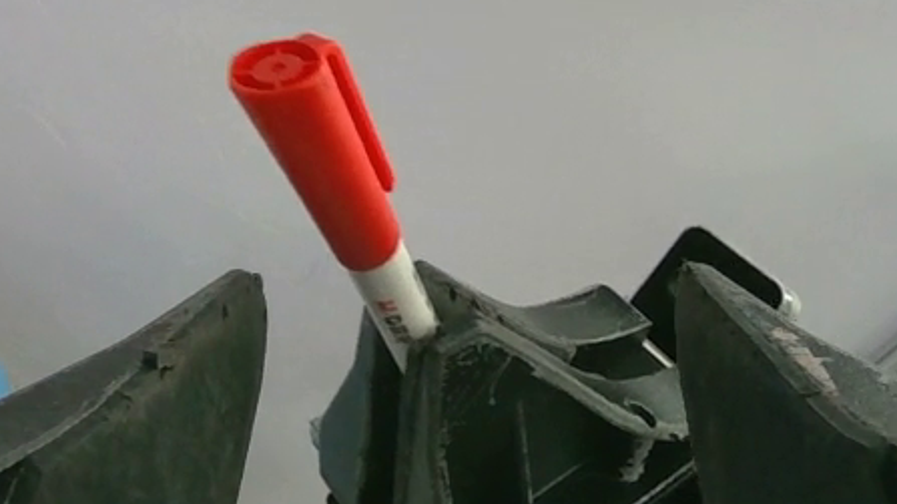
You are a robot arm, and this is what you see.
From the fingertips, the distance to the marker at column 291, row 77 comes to 0.061 meters.
